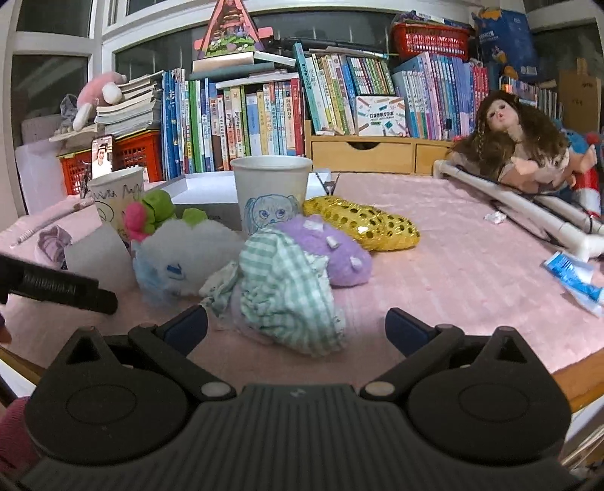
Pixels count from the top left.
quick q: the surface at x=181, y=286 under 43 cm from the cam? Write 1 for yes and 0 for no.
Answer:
1
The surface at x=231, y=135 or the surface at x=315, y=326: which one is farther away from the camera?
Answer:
Depth comparison of the surface at x=231, y=135 and the surface at x=315, y=326: the farther is the surface at x=231, y=135.
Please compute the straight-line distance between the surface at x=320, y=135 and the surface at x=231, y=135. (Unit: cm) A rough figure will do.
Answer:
As the crow flies, the surface at x=320, y=135 to the surface at x=231, y=135 is 22 cm.
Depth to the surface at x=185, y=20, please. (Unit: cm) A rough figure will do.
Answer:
The surface at x=185, y=20 lies at roughly 65 cm from the camera.
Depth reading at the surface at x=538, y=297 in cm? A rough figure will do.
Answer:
Relative to the camera, the surface at x=538, y=297 sits at a depth of 17 cm.
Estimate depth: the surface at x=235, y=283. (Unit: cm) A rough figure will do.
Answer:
The surface at x=235, y=283 is at a depth of 16 cm.
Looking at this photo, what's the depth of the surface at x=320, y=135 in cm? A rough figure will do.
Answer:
Measured from the camera, the surface at x=320, y=135 is 61 cm away.
